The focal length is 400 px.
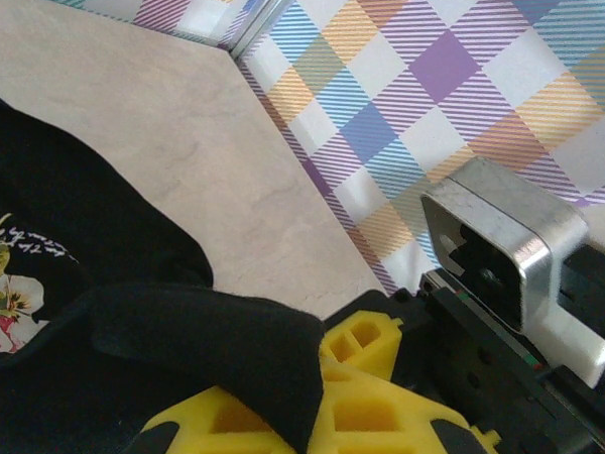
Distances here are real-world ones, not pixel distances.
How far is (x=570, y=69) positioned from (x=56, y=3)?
746 mm

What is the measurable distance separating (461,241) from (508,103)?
0.626 metres

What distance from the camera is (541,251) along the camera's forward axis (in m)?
0.098

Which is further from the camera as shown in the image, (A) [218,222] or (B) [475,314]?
(A) [218,222]

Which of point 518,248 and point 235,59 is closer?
point 518,248

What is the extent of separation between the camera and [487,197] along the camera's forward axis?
113 millimetres

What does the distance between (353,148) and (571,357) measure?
0.688 metres

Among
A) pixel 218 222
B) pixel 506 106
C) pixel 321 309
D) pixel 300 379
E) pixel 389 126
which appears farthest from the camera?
pixel 389 126

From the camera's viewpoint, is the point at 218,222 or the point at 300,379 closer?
the point at 300,379

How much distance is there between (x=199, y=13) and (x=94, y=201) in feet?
1.641

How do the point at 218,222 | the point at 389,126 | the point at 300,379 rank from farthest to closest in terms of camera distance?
1. the point at 389,126
2. the point at 218,222
3. the point at 300,379

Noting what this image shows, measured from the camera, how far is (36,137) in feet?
1.261

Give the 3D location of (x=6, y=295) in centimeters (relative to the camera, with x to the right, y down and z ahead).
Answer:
(-22.3, 5.1, 29.4)

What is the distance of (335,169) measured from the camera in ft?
2.703

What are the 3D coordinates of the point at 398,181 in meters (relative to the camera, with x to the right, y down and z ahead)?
(0.184, -0.088, 0.761)

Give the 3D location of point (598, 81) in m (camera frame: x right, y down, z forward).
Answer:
(0.434, -0.214, 0.578)

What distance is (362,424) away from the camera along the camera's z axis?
7.3 centimetres

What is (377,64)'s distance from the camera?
0.739 metres

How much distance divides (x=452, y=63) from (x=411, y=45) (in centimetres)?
7.9

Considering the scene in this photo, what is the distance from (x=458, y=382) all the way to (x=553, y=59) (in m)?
0.630

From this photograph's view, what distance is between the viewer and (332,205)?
841mm

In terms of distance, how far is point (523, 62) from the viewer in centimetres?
62.0

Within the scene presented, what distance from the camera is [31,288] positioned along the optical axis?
30.2 centimetres
